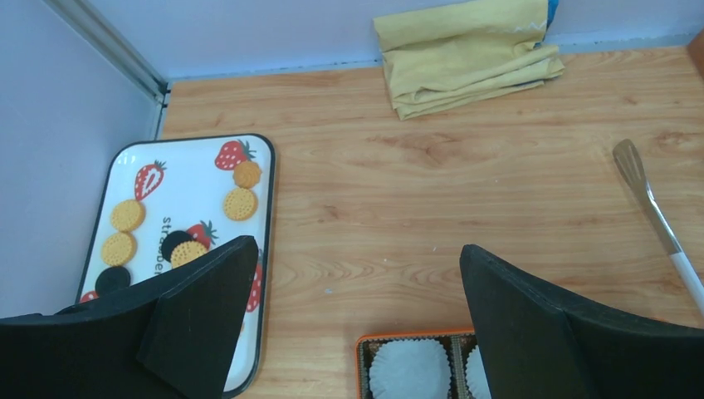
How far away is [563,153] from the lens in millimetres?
479

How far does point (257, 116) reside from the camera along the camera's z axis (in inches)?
22.07

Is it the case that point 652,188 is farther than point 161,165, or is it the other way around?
point 161,165

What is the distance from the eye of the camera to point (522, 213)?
1.506 ft

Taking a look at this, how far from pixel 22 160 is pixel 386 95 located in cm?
47.0

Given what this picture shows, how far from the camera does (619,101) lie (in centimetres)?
49.3

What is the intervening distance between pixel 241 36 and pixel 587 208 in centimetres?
54.2

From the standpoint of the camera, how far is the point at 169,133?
0.571 meters

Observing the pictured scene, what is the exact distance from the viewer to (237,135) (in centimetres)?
53.3

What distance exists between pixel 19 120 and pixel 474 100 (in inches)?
22.64

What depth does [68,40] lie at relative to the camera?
478 millimetres

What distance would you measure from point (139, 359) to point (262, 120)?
521 millimetres

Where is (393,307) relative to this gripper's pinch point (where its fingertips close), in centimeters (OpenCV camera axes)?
(4.3, 11.0, 29.0)

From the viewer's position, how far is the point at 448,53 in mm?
515

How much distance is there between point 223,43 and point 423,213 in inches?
15.84

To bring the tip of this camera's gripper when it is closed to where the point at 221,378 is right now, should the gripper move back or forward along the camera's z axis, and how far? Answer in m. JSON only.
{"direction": "back", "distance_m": 0.034}

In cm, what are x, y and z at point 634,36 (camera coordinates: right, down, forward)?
(40.8, -24.5, 52.3)

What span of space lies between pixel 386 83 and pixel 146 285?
1.682 feet

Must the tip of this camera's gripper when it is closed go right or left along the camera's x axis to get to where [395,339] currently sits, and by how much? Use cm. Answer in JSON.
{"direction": "right", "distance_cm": 4.3}

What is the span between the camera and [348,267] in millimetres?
462

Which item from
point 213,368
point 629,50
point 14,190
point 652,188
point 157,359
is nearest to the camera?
point 157,359

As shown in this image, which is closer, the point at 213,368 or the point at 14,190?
the point at 213,368

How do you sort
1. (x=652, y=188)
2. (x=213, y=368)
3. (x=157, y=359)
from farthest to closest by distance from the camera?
(x=652, y=188)
(x=213, y=368)
(x=157, y=359)

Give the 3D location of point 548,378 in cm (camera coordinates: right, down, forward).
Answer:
(4.2, 3.9, 7.9)

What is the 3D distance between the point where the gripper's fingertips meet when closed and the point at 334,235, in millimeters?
332

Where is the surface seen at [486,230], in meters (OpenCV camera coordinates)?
(0.164, 0.036, 0.457)
